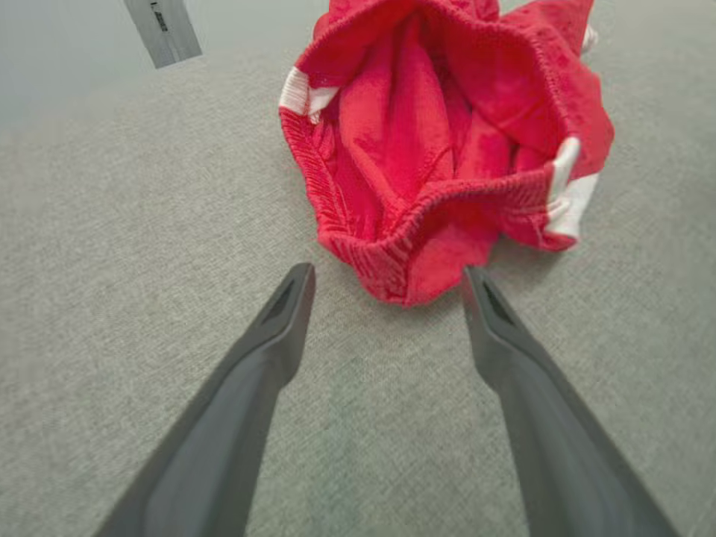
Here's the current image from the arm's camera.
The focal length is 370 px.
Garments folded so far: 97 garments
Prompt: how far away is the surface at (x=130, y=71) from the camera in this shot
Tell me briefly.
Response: Approximately 56.0 centimetres.

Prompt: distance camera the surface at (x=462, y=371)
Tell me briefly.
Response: 13.1 centimetres.

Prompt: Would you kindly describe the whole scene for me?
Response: A crumpled red fabric item with white patches lies on a grey, textured surface. Two dark gripper fingers reach in from the bottom of the view, and part of a grey post-like object is visible at the top left.

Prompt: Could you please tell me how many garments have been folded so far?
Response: 97 garments

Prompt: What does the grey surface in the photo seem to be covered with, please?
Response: Woven fabric or carpet-like material

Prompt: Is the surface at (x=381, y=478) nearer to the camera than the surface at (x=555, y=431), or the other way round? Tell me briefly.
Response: The surface at (x=555, y=431) is nearer the lens.

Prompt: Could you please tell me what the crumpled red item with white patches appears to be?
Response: It appears to be a piece of clothing, lying bunched up with its ribbed edge open.

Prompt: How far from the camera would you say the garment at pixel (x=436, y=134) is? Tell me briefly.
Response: Depth: 16.7 centimetres.

